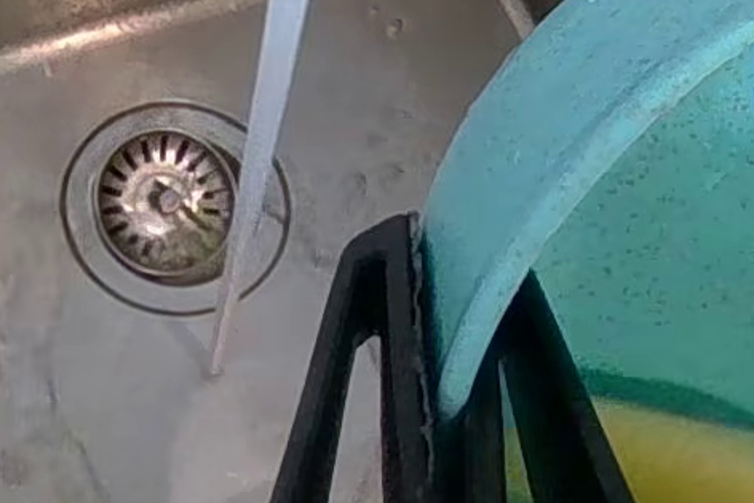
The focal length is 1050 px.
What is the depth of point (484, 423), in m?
0.101
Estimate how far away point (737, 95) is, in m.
0.147
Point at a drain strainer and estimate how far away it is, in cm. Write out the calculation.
Pixel: (149, 186)
Opposite edges: (132, 304), (161, 103)
Apparent size = √((161 − 132)² + (304 − 103)²) = 203 px
Actual size ≈ 10.6 cm
Distance from the camera = focal length × actual size / apparent size = 1050 × 10.6 / 203 = 54.8 cm
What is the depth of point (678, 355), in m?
0.166
